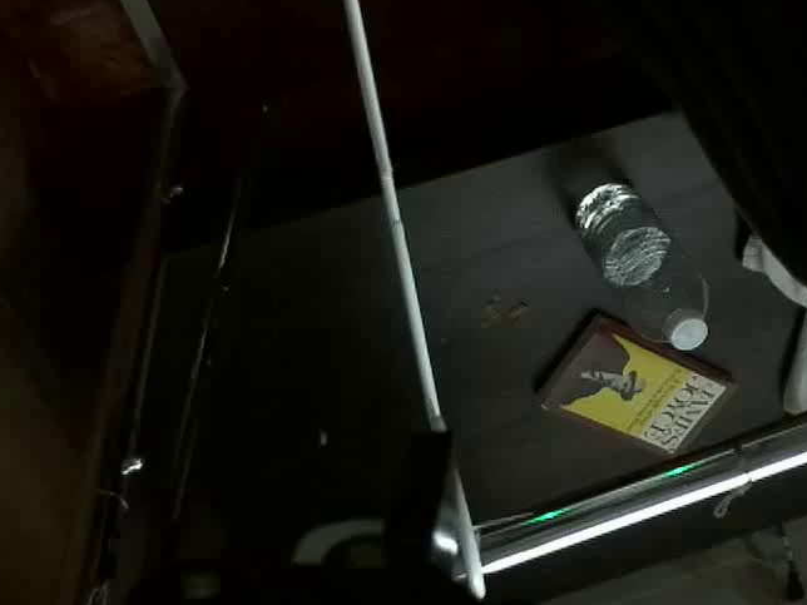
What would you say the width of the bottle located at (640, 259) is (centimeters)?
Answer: That'd be about 6.6 cm.
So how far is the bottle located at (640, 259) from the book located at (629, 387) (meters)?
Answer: approx 0.192 m
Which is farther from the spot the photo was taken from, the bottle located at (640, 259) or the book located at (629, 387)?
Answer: The book is further.
